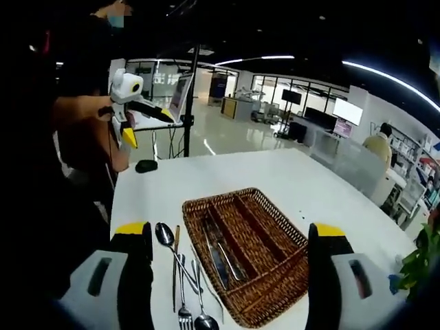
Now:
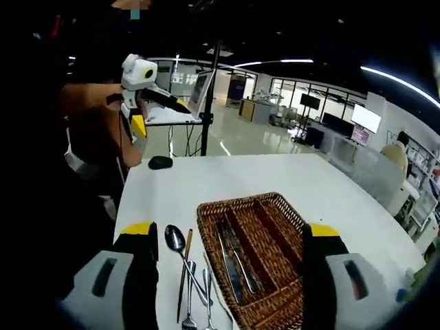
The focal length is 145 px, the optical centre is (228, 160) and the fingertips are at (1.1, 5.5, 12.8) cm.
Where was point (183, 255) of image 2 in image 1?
[173, 249]
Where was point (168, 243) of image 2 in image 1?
[158, 238]
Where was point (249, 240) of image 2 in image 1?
[230, 232]
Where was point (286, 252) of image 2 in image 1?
[266, 242]
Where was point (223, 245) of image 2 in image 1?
[207, 237]
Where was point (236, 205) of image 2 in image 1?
[217, 201]
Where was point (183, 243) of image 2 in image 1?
[172, 238]
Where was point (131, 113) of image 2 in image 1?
[122, 126]
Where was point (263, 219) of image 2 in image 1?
[243, 213]
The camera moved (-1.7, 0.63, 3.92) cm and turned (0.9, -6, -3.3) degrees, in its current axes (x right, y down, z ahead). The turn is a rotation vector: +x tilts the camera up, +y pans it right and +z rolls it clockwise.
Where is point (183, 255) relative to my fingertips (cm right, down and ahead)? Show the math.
Match in image 1: (173, 249)
Lens distortion: too large to triangulate
Depth by eye ≈ 25.2 cm
Right of the camera ≈ -9.6 cm
Down from the camera ≈ 20.5 cm
From the fingertips = (right, down, depth) - fingertips = (-9.6, 20.5, 25.2) - (1.1, 5.5, 12.8) = (-10.7, 15.0, 12.4) cm
Between the fingers? no
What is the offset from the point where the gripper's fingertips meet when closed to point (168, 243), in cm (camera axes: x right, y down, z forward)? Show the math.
Match in image 1: (158, 238)
Lens distortion: too large to triangulate
Depth by eye ≈ 25.8 cm
Right of the camera ≈ -13.1 cm
Down from the camera ≈ 18.1 cm
From the fingertips = (right, down, depth) - fingertips = (-13.1, 18.1, 25.8) - (1.1, 5.5, 12.8) = (-14.2, 12.6, 13.0) cm
Between the fingers? no
